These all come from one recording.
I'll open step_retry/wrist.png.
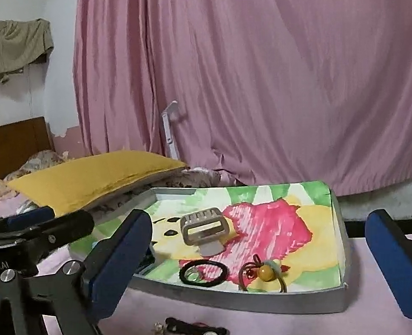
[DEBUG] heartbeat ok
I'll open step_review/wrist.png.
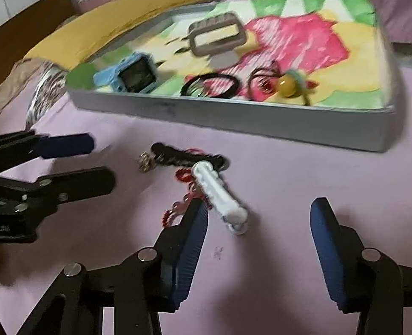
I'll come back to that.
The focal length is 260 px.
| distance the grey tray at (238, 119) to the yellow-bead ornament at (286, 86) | 5.5 cm. |
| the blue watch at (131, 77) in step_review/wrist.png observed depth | 24.9 cm. |
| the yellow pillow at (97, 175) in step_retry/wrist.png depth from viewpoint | 77.7 cm. |
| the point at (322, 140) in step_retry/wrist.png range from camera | 120.3 cm. |
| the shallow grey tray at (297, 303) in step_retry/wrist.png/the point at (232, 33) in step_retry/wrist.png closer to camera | The shallow grey tray at (297, 303) in step_retry/wrist.png. |
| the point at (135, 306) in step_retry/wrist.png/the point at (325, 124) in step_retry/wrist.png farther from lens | The point at (325, 124) in step_retry/wrist.png. |
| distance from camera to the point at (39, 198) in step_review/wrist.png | 12.7 cm. |
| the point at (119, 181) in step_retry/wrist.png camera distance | 78.3 cm. |
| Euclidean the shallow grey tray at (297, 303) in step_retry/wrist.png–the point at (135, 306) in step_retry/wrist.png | 16.9 cm. |
